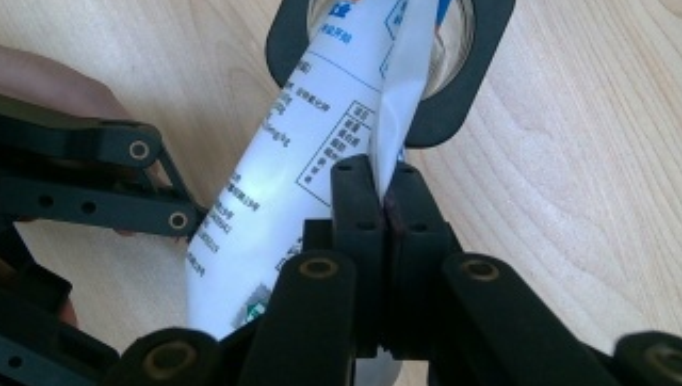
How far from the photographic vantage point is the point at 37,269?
170 millimetres

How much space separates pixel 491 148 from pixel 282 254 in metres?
0.158

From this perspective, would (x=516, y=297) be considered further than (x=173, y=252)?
No

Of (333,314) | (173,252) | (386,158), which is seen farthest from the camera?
(173,252)

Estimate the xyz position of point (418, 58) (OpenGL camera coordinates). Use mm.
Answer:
(17, 29, -98)

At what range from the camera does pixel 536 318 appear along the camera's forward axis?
0.203 feet

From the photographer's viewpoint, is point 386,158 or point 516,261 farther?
point 516,261

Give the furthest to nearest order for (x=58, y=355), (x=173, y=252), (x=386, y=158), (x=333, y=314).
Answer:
(x=173, y=252), (x=58, y=355), (x=386, y=158), (x=333, y=314)

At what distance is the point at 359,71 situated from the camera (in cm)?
10.4

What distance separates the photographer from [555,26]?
0.239 metres

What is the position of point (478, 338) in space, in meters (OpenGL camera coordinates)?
(0.018, -0.019, -0.061)

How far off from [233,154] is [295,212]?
13.5cm

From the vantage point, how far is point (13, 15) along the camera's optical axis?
228 millimetres

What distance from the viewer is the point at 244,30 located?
9.16 inches

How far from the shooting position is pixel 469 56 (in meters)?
0.157

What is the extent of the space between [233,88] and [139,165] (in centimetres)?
12.0

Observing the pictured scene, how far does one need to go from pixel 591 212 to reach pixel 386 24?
19.2 cm

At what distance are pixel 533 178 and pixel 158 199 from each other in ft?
0.629

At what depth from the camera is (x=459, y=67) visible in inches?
6.25

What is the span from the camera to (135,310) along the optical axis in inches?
9.53

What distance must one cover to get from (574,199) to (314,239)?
20.3 cm

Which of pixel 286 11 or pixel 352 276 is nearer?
pixel 352 276

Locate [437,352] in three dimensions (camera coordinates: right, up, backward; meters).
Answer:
(0.016, -0.027, -0.078)
